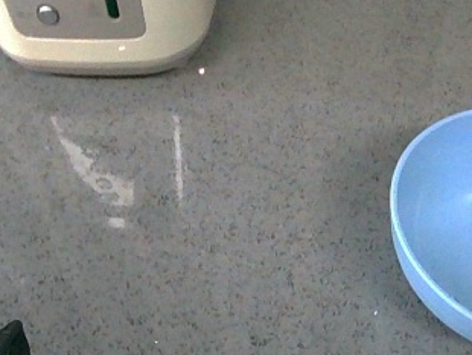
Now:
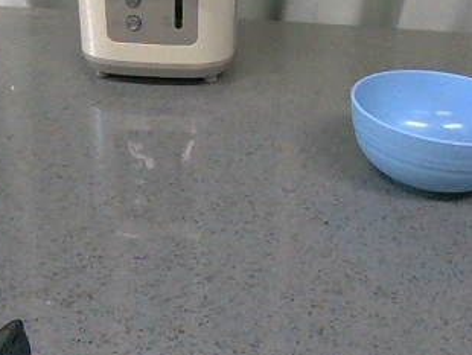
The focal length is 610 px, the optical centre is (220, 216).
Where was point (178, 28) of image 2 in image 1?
[115, 17]
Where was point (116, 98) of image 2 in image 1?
[45, 113]
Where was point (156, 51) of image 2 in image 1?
[88, 48]
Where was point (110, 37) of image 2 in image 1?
[20, 31]
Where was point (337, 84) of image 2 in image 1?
[363, 56]
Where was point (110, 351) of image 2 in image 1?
out of view
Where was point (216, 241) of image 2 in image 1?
out of view
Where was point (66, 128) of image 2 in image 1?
out of view
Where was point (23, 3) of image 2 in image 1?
out of view
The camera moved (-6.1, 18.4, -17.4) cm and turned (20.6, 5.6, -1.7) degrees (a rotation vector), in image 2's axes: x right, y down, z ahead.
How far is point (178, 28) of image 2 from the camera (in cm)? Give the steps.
Same point in image 1: (115, 17)
Lens distortion: small
With the camera's turn undone = (115, 17) rotated by (-20.6, -5.6, 1.7) degrees = (61, 238)
Disparity in y = 238 - 28 = 210 px
Pixels from centre = 238 - 216 = 22 px
Depth = (focal length · move down - pixels from centre · move ahead) / disparity = (610 · 18.4 - 22 · (-17.4)) / 210 = (11224 - (-382.8)) / 210 = 11606.8 / 210 = 55.3 cm
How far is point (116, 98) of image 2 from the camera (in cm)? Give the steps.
Same point in image 1: (45, 113)
Lens distortion: small
With the camera's turn undone = (45, 113) rotated by (-20.6, -5.6, 1.7) degrees = (-23, 329)
Disparity in y = 329 - 98 = 231 px
Pixels from centre = 329 - 216 = 113 px
Depth = (focal length · move down - pixels from centre · move ahead) / disparity = (610 · 18.4 - 113 · (-17.4)) / 231 = (11224 - (-1966.2)) / 231 = 13190.2 / 231 = 57.1 cm
